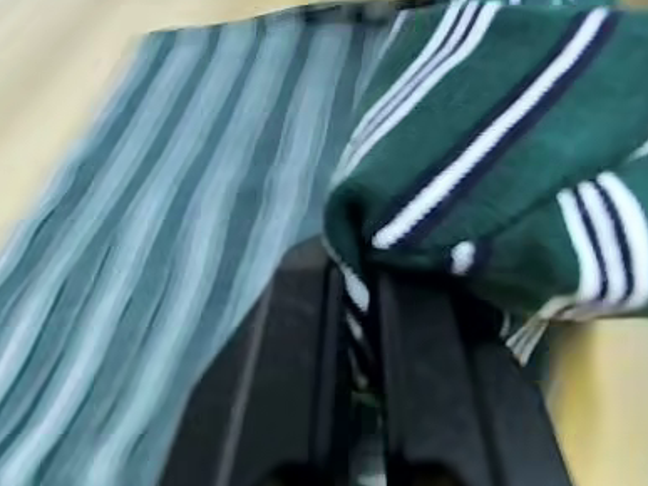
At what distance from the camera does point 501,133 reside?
0.07 metres

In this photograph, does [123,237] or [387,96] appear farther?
[123,237]

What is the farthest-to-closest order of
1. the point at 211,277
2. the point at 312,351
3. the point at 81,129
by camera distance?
the point at 81,129
the point at 211,277
the point at 312,351

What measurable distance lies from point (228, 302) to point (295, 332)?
0.15m

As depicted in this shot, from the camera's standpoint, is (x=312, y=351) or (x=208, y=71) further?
(x=208, y=71)

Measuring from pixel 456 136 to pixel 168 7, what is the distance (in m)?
0.39

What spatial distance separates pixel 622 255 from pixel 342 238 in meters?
0.03

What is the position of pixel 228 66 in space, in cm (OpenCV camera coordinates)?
(-6.0, -11.1, 31.3)

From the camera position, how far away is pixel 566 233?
0.06 m

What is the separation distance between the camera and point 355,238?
0.231ft

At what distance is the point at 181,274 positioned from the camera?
0.22 m

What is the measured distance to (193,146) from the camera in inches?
10.73

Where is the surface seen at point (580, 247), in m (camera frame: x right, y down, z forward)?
(0.031, 0.000, 0.061)

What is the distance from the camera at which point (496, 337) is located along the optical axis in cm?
6.2

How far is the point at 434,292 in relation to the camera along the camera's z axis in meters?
0.07

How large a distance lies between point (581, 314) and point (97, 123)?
0.31m

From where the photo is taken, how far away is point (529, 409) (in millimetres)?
57

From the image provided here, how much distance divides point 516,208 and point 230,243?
0.17m

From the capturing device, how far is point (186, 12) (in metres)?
0.37

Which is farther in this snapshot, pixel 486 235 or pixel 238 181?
pixel 238 181

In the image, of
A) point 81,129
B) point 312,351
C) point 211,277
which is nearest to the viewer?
point 312,351

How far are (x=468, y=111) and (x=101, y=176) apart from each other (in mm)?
251

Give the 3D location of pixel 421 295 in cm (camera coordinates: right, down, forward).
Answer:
(1.3, 0.7, 6.6)
